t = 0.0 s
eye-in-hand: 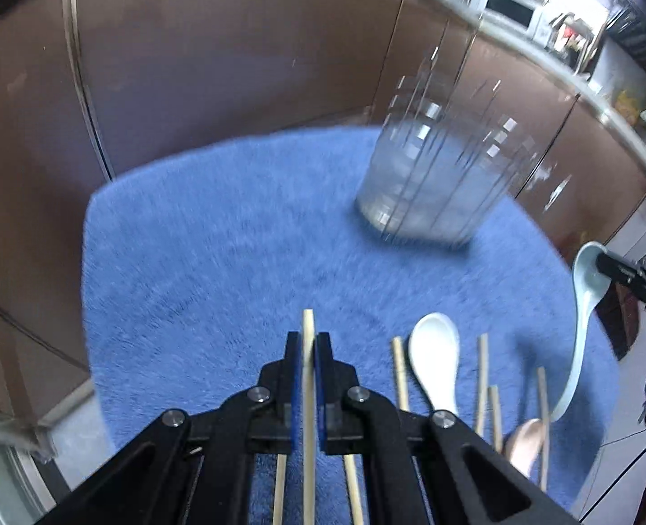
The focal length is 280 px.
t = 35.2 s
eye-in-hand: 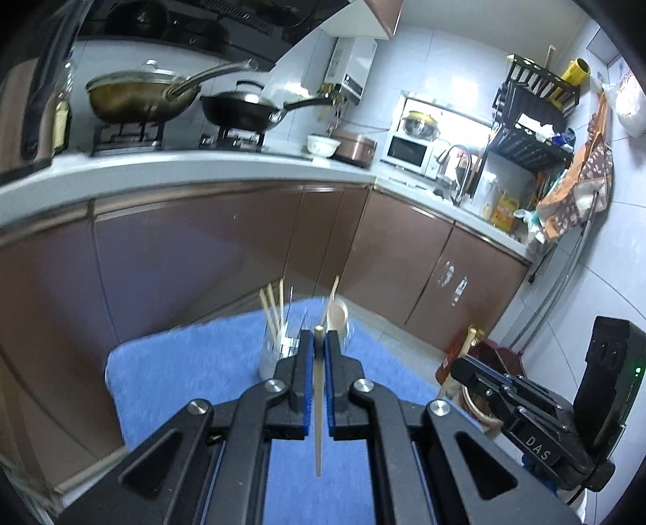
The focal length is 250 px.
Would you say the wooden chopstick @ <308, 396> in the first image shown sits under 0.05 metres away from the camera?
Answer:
no
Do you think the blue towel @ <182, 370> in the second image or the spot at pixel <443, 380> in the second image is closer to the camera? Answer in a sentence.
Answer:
Pretty sure it's the blue towel @ <182, 370> in the second image.
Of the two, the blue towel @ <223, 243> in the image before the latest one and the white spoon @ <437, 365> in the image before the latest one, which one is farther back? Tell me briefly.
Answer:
The blue towel.
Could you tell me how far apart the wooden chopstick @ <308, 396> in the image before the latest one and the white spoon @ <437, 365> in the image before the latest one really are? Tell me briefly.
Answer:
Straight line: 0.115 metres.
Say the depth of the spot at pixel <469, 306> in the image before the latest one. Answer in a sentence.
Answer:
The depth is 0.232 metres.
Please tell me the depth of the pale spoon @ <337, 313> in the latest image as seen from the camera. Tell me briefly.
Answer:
Roughly 0.400 metres.
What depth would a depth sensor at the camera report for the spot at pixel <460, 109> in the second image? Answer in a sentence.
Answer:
It's about 1.234 metres away.
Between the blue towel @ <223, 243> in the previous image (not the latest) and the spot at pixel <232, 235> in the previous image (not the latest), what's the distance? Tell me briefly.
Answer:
Straight line: 0.012 metres.
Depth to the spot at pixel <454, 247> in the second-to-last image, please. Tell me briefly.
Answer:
Around 0.274 metres.
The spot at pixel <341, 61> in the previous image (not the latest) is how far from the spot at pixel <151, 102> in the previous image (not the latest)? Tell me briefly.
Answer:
About 0.347 metres.
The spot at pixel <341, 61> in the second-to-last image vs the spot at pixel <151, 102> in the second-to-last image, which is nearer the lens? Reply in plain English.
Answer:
The spot at pixel <151, 102> in the second-to-last image, by the look of it.
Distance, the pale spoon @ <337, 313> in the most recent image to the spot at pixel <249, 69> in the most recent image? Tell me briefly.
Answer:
Looks like 0.448 metres.
